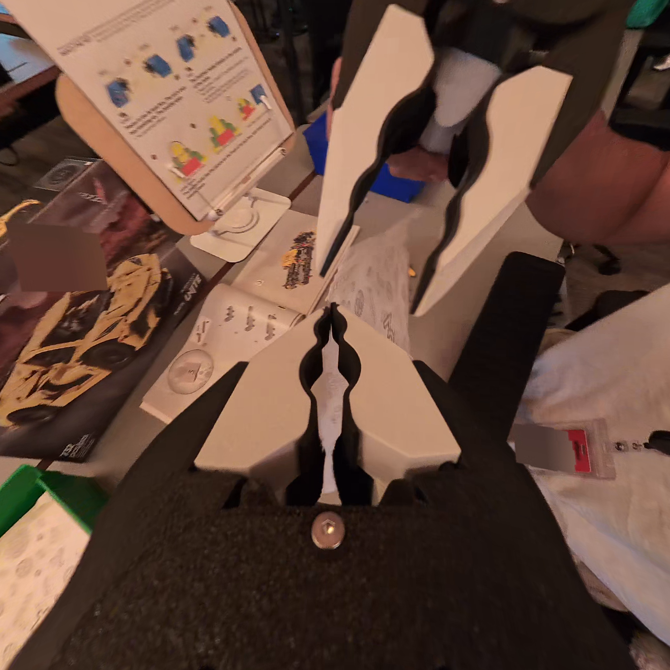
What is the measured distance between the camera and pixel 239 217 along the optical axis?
2.221 feet

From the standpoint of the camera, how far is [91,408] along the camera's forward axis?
448 mm

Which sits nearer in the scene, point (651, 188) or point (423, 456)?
point (423, 456)

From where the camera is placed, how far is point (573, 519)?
34.3 cm

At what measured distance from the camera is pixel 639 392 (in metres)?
0.31

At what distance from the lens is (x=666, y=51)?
0.91m

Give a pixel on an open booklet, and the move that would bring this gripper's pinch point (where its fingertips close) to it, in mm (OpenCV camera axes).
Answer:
(232, 337), offset (-191, 19, 369)

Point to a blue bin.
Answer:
[391,181]

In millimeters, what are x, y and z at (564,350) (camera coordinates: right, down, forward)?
(345, 23, 422)

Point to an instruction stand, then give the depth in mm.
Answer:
(174,90), 428 mm

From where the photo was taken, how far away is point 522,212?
1.970 ft

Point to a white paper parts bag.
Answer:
[370,290]

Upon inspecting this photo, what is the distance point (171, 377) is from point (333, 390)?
36.6cm

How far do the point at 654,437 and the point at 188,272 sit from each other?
0.70 metres

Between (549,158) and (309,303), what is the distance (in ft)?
1.52

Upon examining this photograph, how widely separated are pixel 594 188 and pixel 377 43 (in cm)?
28.2

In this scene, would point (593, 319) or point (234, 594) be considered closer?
point (234, 594)

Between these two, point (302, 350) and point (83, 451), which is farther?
point (83, 451)

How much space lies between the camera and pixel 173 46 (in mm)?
416

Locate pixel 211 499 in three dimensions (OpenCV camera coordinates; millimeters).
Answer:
(-25, 34, 58)

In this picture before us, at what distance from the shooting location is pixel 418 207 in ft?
2.10
